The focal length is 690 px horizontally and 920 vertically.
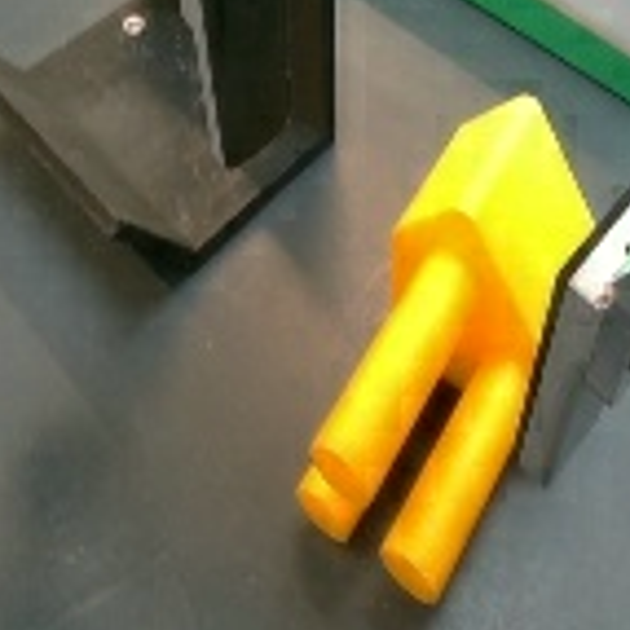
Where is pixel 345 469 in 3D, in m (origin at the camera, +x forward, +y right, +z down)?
(0.170, 0.008, 0.029)

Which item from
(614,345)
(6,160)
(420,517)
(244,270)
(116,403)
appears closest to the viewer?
(614,345)

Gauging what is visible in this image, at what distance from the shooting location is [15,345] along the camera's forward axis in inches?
9.95

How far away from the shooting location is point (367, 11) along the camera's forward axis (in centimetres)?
34.6

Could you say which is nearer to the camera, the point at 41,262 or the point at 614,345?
the point at 614,345

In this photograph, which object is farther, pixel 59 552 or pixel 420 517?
pixel 59 552

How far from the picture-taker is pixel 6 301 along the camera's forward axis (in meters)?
0.263

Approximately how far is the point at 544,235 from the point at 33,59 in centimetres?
25.0

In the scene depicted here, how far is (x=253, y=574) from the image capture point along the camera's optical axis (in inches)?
8.11

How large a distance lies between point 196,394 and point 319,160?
0.323 ft

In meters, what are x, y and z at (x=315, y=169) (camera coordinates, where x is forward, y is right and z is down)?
(0.292, 0.000, -0.045)

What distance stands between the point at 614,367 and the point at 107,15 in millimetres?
291

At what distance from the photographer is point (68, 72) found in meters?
0.317

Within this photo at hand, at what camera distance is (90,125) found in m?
0.299

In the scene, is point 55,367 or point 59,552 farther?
point 55,367

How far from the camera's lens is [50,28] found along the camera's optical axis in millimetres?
346

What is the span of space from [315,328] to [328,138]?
74mm

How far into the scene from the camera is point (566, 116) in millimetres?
304

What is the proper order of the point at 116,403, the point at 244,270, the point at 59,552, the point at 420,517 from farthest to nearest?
the point at 244,270, the point at 116,403, the point at 59,552, the point at 420,517

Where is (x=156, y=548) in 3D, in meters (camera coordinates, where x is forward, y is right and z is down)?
(0.212, -0.049, 0.054)

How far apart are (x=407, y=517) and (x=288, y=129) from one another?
0.152 metres

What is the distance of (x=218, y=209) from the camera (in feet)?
0.894

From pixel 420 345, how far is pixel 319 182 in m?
0.119
